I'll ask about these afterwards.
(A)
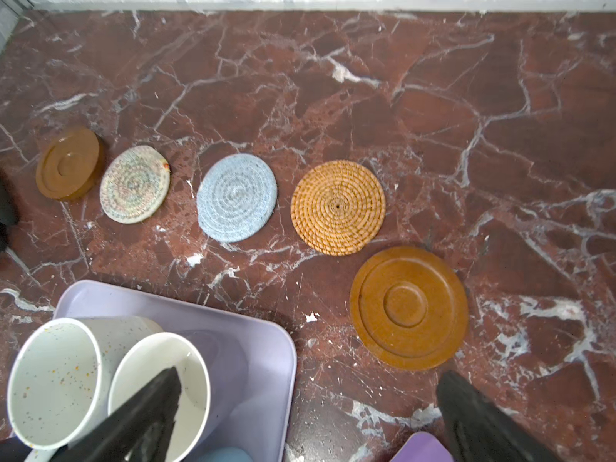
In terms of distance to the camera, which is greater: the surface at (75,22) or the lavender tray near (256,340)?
The surface at (75,22)

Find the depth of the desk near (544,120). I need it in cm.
28.7 centimetres

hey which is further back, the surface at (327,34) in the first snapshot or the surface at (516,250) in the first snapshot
The surface at (327,34) in the first snapshot

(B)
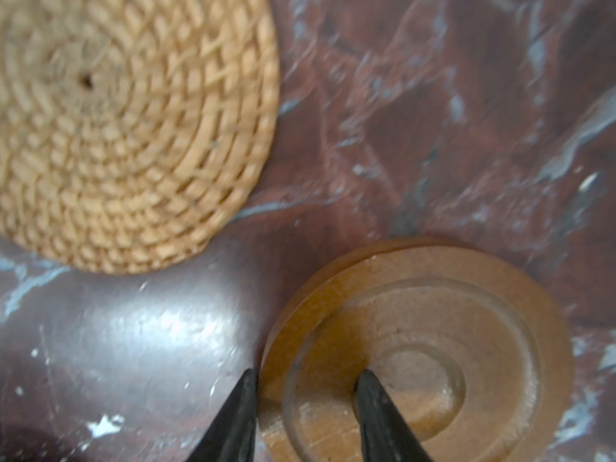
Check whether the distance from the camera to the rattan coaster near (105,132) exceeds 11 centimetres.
No

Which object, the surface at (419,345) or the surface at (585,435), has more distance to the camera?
The surface at (585,435)

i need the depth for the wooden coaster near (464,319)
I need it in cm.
8.5 centimetres

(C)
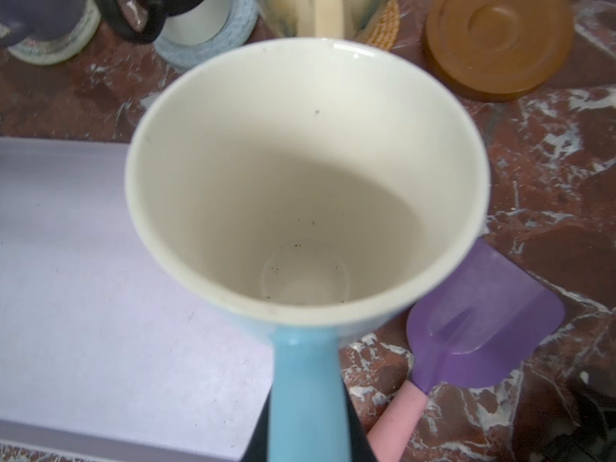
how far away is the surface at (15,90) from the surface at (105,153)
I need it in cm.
12.7 centimetres

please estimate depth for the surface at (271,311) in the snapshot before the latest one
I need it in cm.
9.3 centimetres

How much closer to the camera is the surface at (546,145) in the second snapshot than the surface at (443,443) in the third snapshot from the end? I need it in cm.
14.8 centimetres

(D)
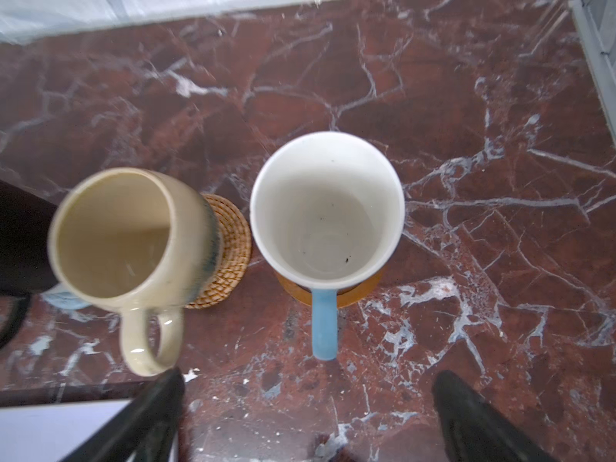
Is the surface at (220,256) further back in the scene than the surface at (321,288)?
Yes

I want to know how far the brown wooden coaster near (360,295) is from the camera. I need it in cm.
22.6 centimetres

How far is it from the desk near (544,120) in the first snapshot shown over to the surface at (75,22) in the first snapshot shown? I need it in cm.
75.6 centimetres

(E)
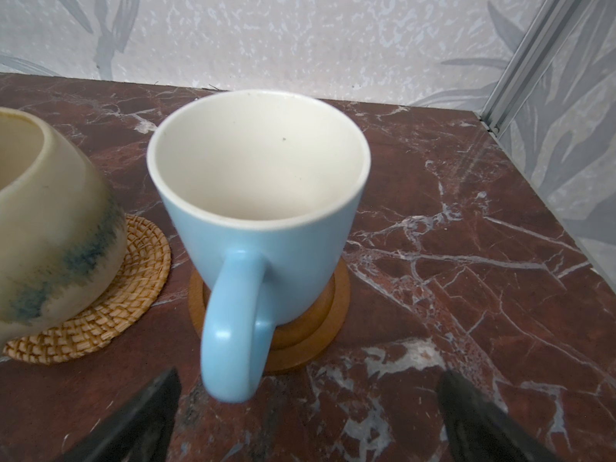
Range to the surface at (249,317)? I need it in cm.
6.9 centimetres

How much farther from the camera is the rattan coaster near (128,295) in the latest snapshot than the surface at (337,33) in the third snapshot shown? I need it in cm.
2.8 centimetres

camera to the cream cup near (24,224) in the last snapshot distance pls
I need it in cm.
10.2 centimetres

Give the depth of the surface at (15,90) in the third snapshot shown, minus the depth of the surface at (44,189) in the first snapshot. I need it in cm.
-12.6 centimetres

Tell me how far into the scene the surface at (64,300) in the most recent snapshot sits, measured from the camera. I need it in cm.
12.5 centimetres

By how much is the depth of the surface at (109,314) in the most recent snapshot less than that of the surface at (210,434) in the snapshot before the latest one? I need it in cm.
5.8 centimetres

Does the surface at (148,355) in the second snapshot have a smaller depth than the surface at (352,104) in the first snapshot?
Yes

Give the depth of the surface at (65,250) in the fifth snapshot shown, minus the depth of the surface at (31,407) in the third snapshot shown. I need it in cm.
-8.4 centimetres

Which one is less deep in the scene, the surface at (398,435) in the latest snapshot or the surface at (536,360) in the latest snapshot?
The surface at (398,435) in the latest snapshot

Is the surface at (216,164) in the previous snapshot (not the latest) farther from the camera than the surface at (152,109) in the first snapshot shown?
No

